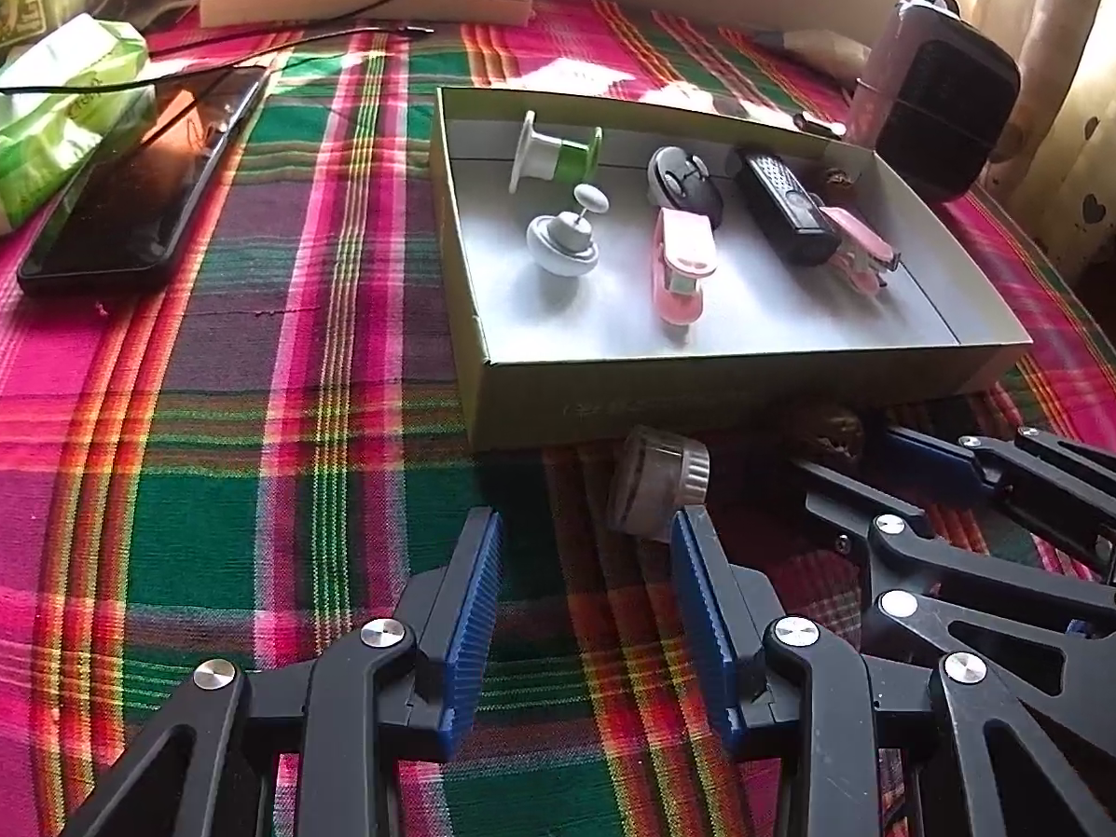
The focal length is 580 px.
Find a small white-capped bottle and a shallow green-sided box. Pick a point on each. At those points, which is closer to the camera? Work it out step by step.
Small white-capped bottle: pixel (659, 480), depth ≈ 12.9 cm
Shallow green-sided box: pixel (681, 396), depth ≈ 15.0 cm
Depths: 12.9 < 15.0
Answer: small white-capped bottle
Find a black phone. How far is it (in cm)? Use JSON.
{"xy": [140, 191], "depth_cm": 16.9}
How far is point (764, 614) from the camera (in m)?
0.084
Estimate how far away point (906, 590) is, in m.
0.103
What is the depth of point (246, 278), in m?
0.167
